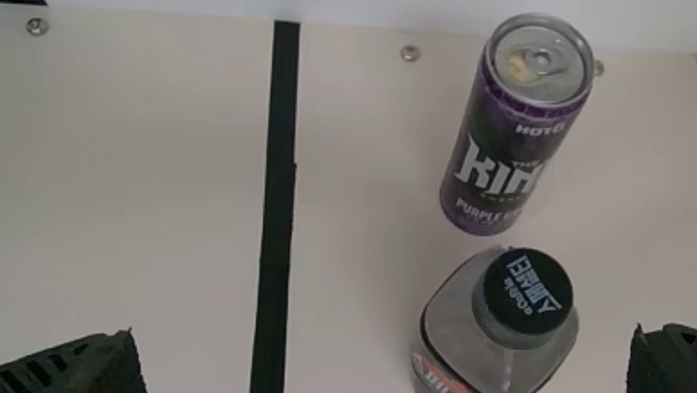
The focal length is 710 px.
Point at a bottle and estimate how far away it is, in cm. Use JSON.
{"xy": [497, 327], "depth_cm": 28.7}
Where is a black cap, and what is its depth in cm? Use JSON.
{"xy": [526, 282], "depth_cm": 29.1}
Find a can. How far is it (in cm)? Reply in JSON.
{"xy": [537, 65], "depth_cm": 34.2}
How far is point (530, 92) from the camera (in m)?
0.337
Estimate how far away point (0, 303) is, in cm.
41.8
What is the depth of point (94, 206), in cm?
44.4
